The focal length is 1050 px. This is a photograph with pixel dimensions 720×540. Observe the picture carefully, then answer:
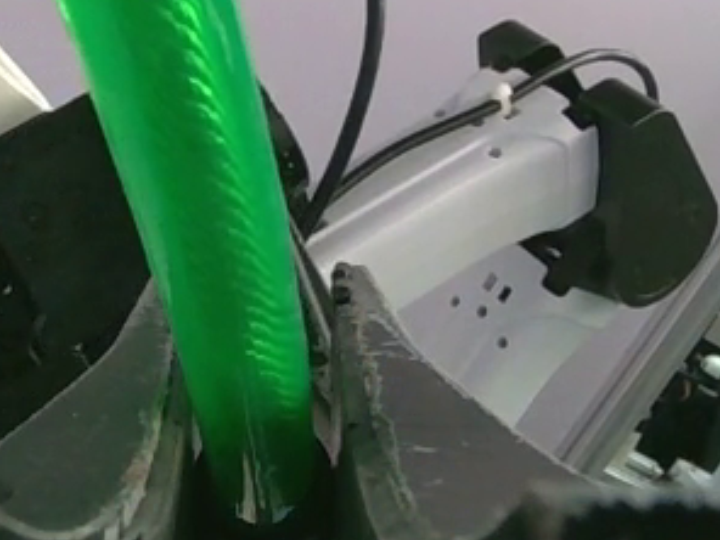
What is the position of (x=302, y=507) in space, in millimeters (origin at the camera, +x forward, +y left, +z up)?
(103, 6, -23)

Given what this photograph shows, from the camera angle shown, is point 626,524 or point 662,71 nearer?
point 626,524

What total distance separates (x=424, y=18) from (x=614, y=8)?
0.15 m

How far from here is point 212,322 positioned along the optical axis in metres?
0.09

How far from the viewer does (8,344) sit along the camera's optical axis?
244 mm

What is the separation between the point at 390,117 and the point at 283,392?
0.74 m

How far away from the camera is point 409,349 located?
11.1 centimetres

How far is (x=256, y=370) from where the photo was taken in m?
0.09

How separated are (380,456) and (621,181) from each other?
14.46 inches

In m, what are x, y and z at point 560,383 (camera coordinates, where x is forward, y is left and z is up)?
(0.944, -0.173, -0.096)

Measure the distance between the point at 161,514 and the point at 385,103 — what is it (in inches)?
30.01

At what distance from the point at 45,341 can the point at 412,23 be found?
23.58 inches

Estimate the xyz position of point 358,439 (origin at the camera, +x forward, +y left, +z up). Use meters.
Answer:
(0.089, 0.000, -0.014)

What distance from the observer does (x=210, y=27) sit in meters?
0.07

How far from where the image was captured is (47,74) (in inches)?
30.05

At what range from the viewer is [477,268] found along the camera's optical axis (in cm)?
47.1

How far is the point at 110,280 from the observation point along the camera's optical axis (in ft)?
0.80

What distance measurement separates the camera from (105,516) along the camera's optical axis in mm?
68

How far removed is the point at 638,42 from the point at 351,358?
0.77 m
